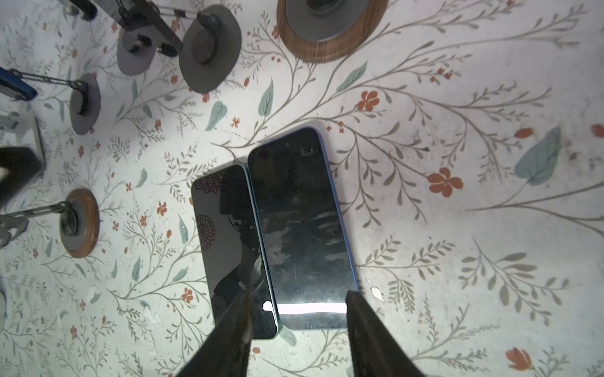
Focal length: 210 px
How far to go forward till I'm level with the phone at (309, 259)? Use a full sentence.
Projected onto the approach axis, the distance from the fingertips to the phone at (309, 259) comes to 6.4 centimetres.
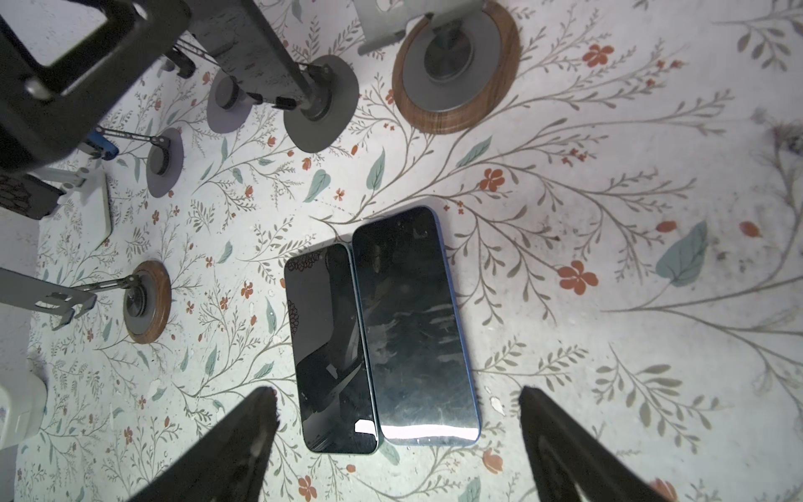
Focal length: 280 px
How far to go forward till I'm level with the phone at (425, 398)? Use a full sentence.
Projected onto the approach axis, the distance from the fingertips to the phone at (425, 398) comes to 6.4 centimetres.
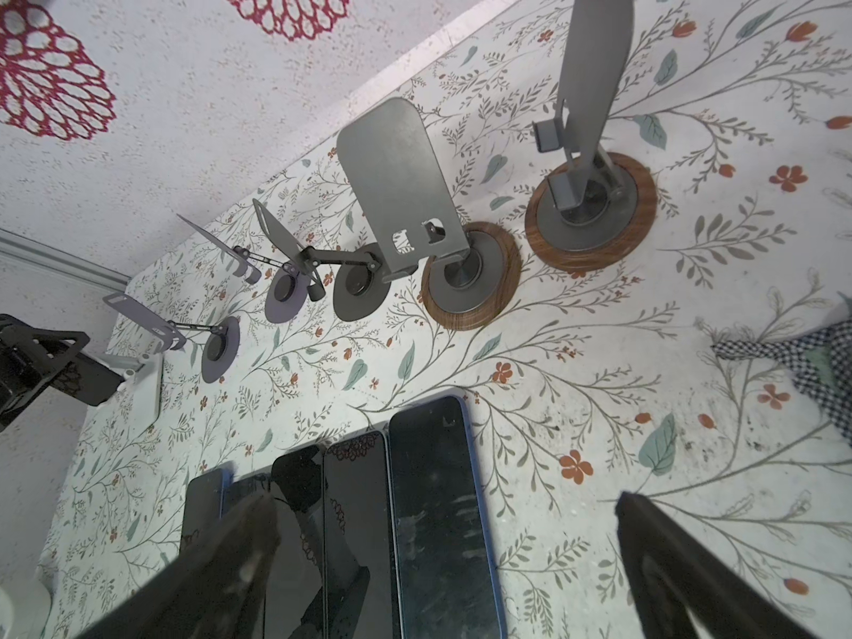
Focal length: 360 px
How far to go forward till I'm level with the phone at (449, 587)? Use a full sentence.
Projected onto the approach axis, the distance from the fingertips to the phone at (449, 587) comes to 7.2 centimetres.
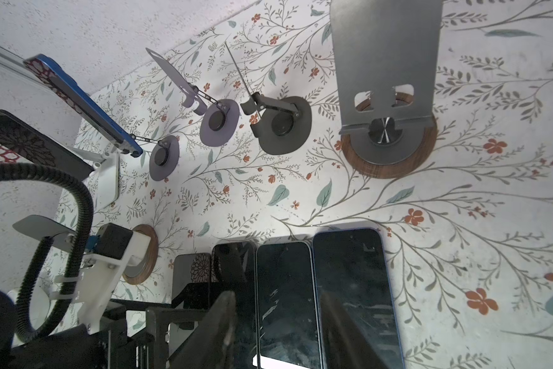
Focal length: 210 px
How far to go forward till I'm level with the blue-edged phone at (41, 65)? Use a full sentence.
Projected onto the approach axis, the distance from the fingertips to the blue-edged phone at (41, 65) comes to 21.2 centimetres.
